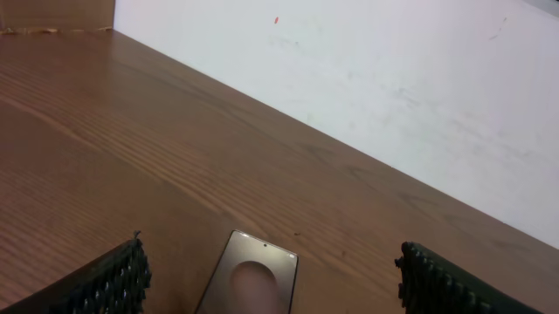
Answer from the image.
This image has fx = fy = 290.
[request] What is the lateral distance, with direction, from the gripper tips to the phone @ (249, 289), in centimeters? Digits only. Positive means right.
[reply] -3.0
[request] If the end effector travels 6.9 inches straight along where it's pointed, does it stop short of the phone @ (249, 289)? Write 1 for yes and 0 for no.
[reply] 0
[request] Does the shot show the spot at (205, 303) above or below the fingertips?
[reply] below
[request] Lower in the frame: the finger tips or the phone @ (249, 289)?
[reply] the phone @ (249, 289)
